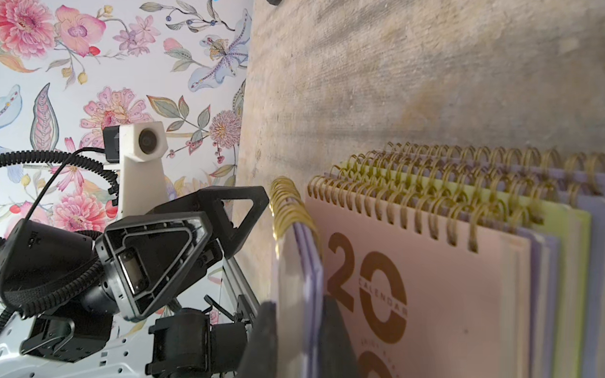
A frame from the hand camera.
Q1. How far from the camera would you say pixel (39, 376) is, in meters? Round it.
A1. It's about 0.41 meters away.

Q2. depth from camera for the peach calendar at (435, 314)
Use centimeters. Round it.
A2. I'd say 13 centimeters.

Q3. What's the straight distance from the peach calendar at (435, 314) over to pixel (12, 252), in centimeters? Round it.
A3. Somewhere around 29 centimeters.

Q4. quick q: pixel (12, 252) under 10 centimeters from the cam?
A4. no

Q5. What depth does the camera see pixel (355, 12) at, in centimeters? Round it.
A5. 31 centimeters.

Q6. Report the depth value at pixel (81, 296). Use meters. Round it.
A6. That's 0.30 meters.

